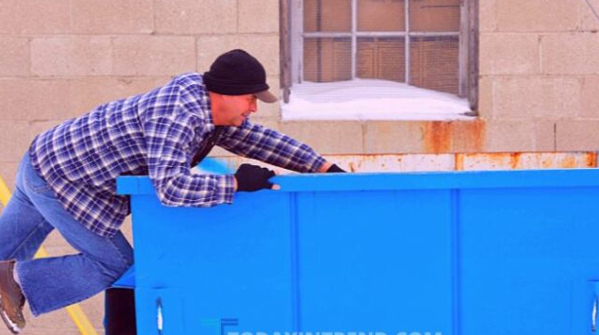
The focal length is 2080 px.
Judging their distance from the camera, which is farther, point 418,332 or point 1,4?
point 1,4

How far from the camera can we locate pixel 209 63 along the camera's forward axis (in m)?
11.8

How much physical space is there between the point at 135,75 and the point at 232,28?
633 mm

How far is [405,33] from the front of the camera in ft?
40.4

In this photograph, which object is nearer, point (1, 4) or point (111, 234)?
point (111, 234)

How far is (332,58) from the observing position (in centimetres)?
1241

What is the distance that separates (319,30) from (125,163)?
17.3 ft

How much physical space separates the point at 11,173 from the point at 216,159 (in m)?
3.79

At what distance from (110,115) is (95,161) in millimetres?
176

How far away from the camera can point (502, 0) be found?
1164 cm

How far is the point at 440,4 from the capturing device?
12.2 m

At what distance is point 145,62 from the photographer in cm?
1193

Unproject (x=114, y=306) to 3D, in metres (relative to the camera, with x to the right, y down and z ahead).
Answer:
(-0.66, 0.50, 7.40)

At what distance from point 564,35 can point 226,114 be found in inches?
192

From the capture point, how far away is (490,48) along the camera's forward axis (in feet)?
38.4

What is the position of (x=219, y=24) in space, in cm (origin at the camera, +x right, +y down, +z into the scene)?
(-46, -82, 1183)

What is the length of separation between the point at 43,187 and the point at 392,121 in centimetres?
456

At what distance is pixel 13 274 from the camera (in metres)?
7.47

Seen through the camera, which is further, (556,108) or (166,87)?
(556,108)

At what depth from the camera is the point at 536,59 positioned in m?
11.7

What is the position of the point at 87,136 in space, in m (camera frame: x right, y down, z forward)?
(-0.75, -0.11, 7.31)
